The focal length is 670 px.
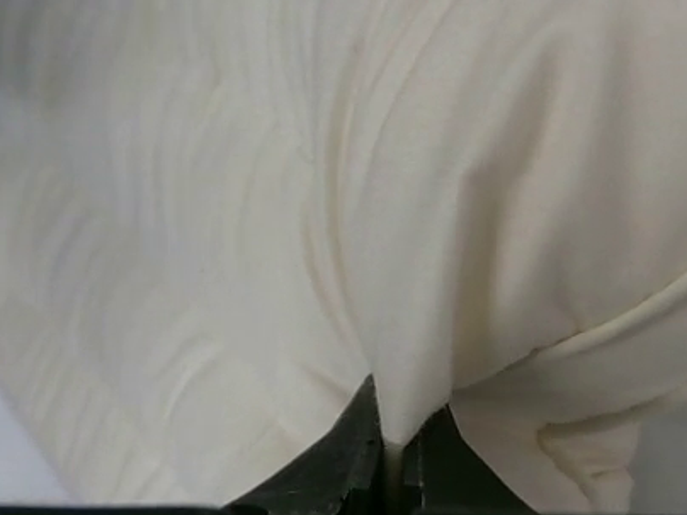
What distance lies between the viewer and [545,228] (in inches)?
5.05

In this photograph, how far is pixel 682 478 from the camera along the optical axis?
0.803 ft

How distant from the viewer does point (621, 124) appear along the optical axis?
0.127 metres

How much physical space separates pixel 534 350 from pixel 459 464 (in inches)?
1.93

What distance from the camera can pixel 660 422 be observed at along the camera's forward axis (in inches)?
9.79

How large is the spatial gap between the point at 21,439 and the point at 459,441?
45.1 centimetres

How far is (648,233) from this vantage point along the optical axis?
0.409ft

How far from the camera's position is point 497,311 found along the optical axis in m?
0.131

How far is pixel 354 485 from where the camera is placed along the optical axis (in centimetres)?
8.3

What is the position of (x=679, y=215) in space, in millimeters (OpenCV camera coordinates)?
(64, -8, 122)

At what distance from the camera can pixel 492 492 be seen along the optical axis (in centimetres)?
8.0

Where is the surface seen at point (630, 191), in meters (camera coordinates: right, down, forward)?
(0.056, -0.013, 0.126)

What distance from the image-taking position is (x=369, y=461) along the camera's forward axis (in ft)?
0.303

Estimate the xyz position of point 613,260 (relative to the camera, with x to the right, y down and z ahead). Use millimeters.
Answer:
(53, 1, 127)

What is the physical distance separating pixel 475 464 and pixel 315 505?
0.025 m
